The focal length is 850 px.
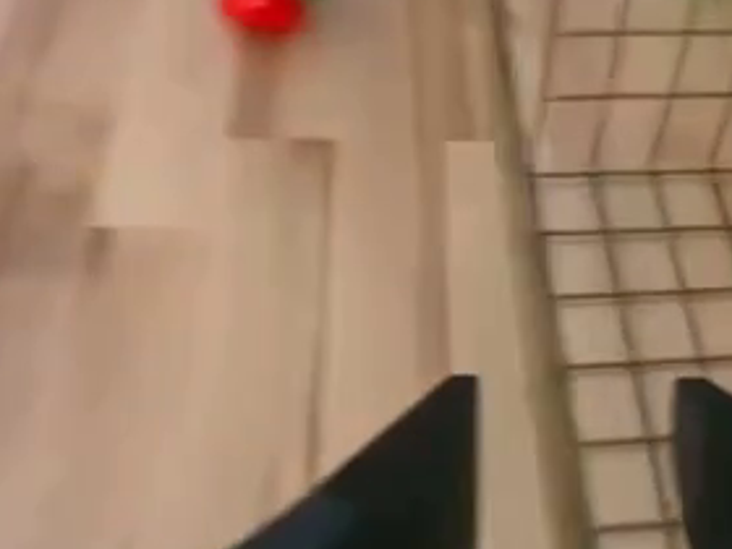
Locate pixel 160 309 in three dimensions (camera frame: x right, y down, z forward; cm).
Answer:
(-6.9, 1.2, 30.7)

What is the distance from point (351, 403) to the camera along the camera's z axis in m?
0.28

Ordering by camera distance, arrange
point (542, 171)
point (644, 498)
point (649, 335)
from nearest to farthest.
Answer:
point (644, 498) < point (649, 335) < point (542, 171)

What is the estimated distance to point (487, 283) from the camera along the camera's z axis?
0.31 metres

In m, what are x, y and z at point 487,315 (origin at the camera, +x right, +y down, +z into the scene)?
(0.044, 0.014, 0.301)

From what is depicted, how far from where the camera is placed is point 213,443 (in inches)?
11.03

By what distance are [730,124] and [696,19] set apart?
6.5 centimetres

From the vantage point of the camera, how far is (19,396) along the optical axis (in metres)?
0.29

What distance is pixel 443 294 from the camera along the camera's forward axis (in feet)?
1.00

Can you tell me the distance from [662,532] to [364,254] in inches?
5.58

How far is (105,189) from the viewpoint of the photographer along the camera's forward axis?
1.103 ft

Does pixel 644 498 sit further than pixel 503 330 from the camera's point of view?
No

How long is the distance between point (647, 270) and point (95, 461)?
0.20m

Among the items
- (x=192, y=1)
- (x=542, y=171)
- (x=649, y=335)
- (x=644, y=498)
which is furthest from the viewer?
(x=192, y=1)

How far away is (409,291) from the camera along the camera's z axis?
0.31 m

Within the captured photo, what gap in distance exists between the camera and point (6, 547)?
0.872ft

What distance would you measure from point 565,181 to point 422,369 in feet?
0.33

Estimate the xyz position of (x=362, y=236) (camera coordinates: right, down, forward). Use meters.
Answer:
(0.000, -0.014, 0.321)

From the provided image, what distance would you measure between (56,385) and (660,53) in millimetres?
280

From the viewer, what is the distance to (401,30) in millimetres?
380

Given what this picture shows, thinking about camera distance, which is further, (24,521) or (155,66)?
(155,66)

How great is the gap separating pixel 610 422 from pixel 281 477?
10.8 cm
